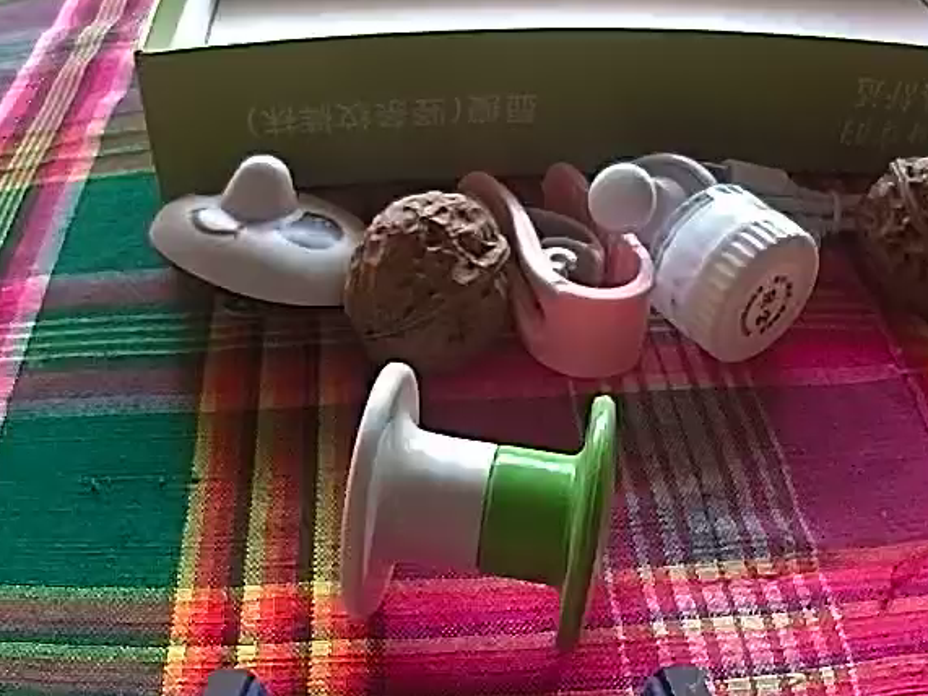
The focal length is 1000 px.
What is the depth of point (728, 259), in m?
0.15
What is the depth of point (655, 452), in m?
0.16
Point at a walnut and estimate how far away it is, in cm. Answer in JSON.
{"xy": [433, 257], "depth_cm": 15.4}
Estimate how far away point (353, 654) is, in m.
0.13
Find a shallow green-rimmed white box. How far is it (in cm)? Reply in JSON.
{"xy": [857, 52], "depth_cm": 19.0}
